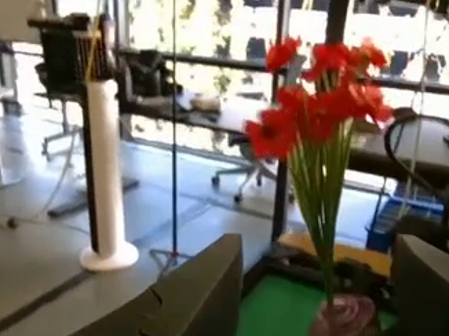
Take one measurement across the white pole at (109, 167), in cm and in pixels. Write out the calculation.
Physical size ≈ 91.8 cm
Endpoints: (109, 81), (109, 270)
Apparent size = 270 - 81 = 189 px
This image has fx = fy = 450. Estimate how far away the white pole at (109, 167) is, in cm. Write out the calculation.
Distance = focal length × physical size / apparent size = 450 × 91.8 / 189 = 218.6 cm
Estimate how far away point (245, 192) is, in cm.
322.5
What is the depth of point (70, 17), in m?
2.130
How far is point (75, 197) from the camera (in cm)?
292.9
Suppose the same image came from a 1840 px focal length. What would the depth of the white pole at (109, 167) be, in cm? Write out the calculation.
Distance = focal length × physical size / apparent size = 1840 × 91.8 / 189 = 893.7 cm
